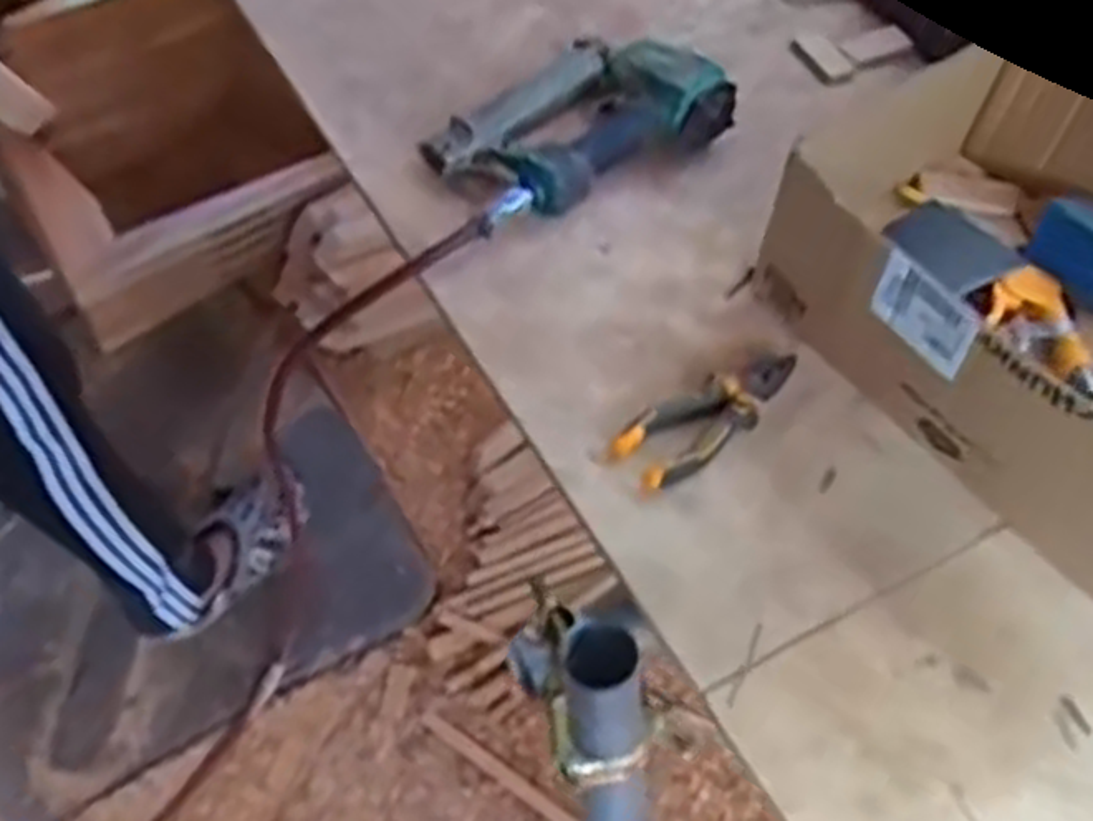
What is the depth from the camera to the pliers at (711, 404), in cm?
82.7
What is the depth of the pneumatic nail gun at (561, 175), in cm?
97.5
